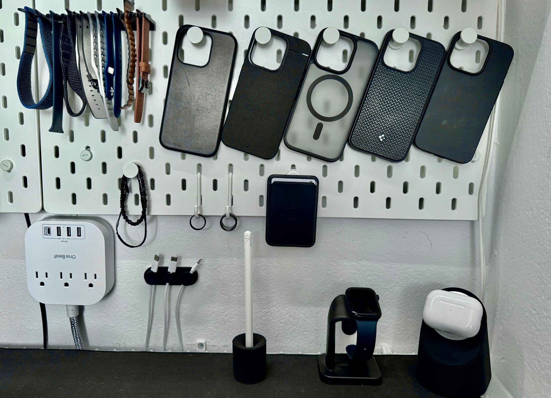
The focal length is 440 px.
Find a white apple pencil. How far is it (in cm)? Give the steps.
Pixel: (248, 289)
Endpoints: (247, 231), (248, 346)
Apparent span = √((248 - 247)² + (346 - 231)²) = 115 px
Physical span ≈ 13.6 cm
Distance from the camera = focal length · physical span / apparent span = 440 · 13.6 / 115 = 52.0 cm
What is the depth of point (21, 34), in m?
0.548
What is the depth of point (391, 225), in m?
0.575
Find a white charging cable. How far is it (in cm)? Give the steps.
Pixel: (151, 301)
Endpoints: (146, 350), (155, 254)
Apparent span = √((155 - 146)² + (350 - 254)²) = 96 px
Physical span ≈ 12.8 cm
Distance from the camera = focal length · physical span / apparent span = 440 · 12.8 / 96 = 58.7 cm
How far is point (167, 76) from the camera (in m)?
0.549
